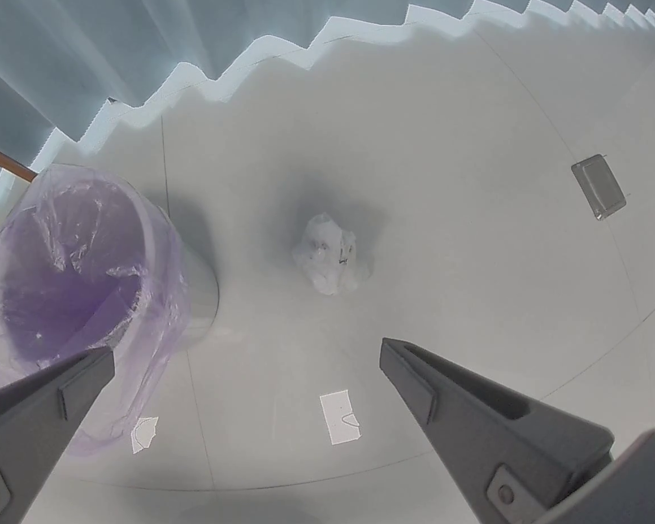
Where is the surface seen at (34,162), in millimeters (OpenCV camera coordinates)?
(-769, -240, 494)

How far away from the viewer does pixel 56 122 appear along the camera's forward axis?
413mm

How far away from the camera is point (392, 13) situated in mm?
521

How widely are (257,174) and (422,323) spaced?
368 millimetres

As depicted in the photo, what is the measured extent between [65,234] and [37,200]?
58mm

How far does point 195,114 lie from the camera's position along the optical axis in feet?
1.755

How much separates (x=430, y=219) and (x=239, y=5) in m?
0.558

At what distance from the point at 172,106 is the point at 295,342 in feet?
1.873

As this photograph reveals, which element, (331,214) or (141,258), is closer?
(141,258)

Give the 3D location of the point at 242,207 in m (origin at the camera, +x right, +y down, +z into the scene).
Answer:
(-0.146, -0.093, 0.486)

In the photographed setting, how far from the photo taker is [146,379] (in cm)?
21.6

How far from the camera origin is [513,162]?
50.6 centimetres

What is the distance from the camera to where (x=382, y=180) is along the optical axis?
498 millimetres

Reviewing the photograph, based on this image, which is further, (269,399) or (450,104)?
(450,104)

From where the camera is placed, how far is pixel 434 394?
0.081 meters

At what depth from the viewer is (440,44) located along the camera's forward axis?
0.575m

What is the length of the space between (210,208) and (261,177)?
109 mm

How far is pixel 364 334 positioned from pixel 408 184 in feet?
0.832

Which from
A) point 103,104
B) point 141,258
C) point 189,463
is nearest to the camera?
point 141,258

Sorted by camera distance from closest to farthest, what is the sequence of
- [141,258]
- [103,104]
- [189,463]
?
[141,258], [189,463], [103,104]

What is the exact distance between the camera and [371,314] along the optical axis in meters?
0.450

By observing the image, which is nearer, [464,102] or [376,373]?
[376,373]

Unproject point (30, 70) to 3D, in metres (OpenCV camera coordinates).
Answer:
(-0.556, -0.355, 0.292)
